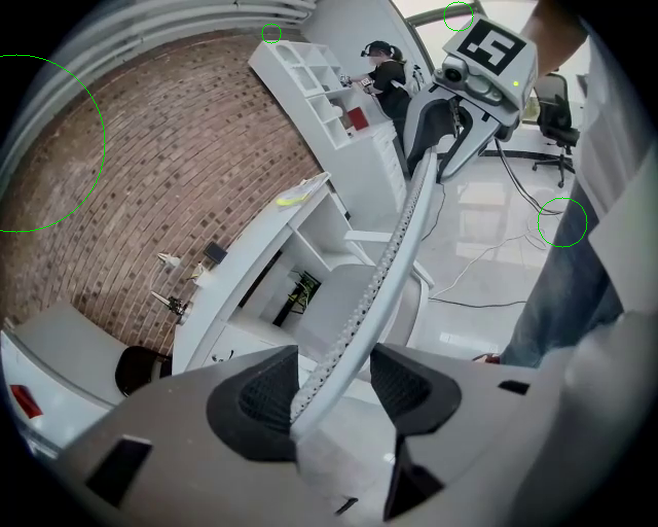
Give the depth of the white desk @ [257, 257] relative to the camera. About 58.6 cm
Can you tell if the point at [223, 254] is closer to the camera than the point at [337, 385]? Nope
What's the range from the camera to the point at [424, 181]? About 13.1 cm
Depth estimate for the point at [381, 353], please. About 9.4 cm
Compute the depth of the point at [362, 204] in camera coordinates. About 156.1 cm
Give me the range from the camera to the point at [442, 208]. About 115.9 cm
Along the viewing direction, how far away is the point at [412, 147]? About 14.1 cm
